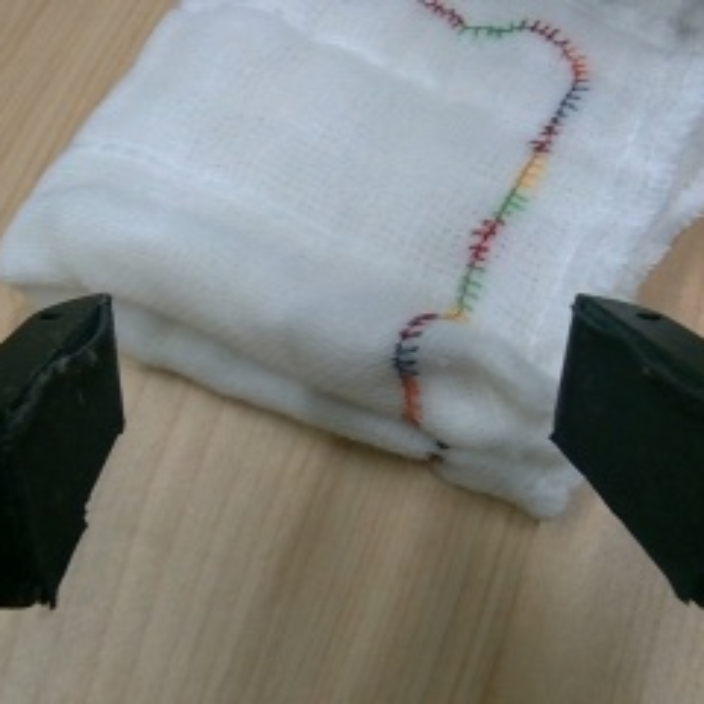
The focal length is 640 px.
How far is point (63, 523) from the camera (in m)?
0.079
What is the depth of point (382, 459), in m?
0.139
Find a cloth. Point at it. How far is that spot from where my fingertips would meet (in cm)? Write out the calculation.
Where the fingertips would meet: at (324, 324), depth ≈ 10.8 cm
Cloth: at (344, 192), depth ≈ 13.6 cm
Forward = object depth - fingertip depth = 13.6 - 10.8 = 2.8 cm
Right of the fingertips ≈ 0.6 cm
Down from the fingertips ≈ -3.0 cm
Straight-line distance = √(forward² + right² + down²) = √(2.8² + 0.6² + (-3.0)²) = 4.1 cm
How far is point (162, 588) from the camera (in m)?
0.137
